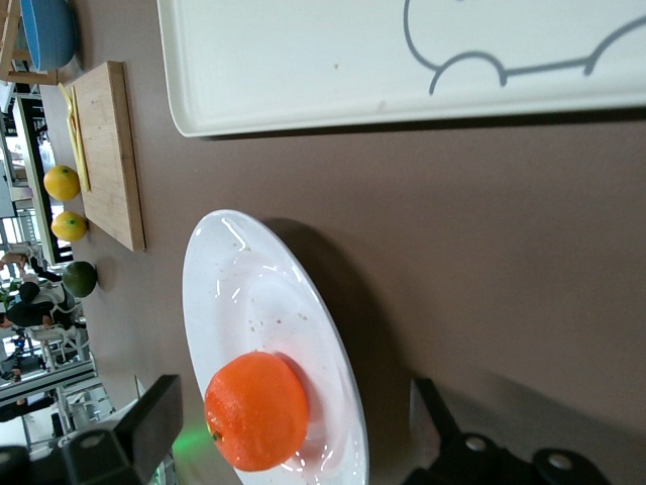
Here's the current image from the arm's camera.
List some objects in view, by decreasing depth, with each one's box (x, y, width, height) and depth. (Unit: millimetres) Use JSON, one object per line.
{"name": "yellow fruit", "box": [51, 211, 36, 30], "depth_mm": 820}
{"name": "yellow fruit", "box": [43, 165, 38, 36], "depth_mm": 774}
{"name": "yellow tongs", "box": [59, 83, 31, 109], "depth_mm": 667}
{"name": "blue bowl", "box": [21, 0, 57, 71], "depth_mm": 580}
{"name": "wooden cutting board", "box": [73, 62, 72, 189], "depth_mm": 565}
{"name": "white oval plate", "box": [183, 210, 185, 275], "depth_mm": 302}
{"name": "white rectangular tray", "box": [157, 0, 489, 136], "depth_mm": 273}
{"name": "orange fruit", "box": [205, 352, 103, 120], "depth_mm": 235}

